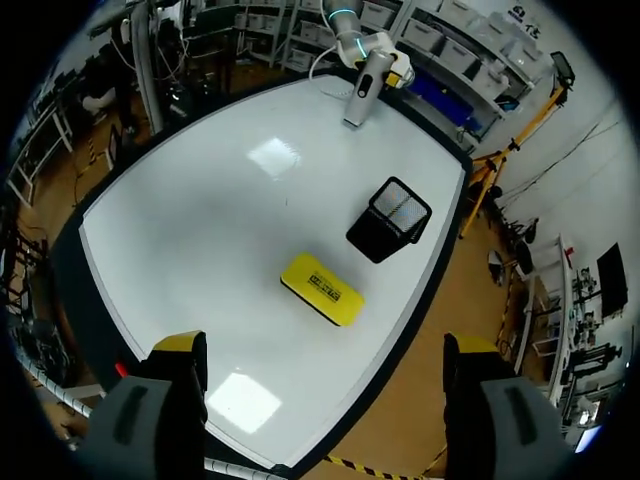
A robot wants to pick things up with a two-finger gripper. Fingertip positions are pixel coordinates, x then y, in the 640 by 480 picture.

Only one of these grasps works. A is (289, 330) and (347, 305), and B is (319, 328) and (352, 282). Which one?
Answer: B

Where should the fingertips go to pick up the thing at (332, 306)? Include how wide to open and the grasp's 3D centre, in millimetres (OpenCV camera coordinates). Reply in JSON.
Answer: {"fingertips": [[290, 303], [347, 280]], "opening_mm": 88, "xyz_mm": [-7, 64, 283]}

